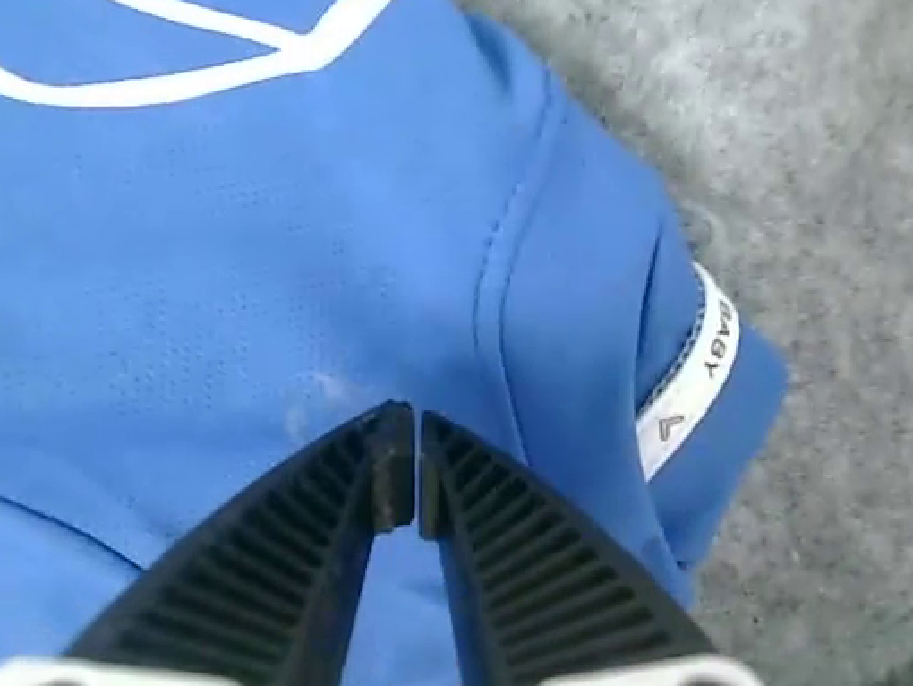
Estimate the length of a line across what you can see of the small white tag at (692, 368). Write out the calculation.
Actual span ≈ 3.4 cm
Opposite edges: (654, 475), (721, 290)
Span in the image = √((721 − 654)² + (475 − 290)²) = 197 px
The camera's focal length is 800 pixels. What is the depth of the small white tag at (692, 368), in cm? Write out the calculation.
Depth = focal length × actual span / span in the image = 800 × 3.4 / 197 = 13.8 cm
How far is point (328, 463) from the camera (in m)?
0.115
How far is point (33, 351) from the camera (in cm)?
12.8
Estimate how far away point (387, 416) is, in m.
0.128
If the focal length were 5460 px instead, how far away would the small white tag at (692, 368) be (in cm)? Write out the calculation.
Depth = focal length × actual span / span in the image = 5460 × 3.4 / 197 = 94.2 cm
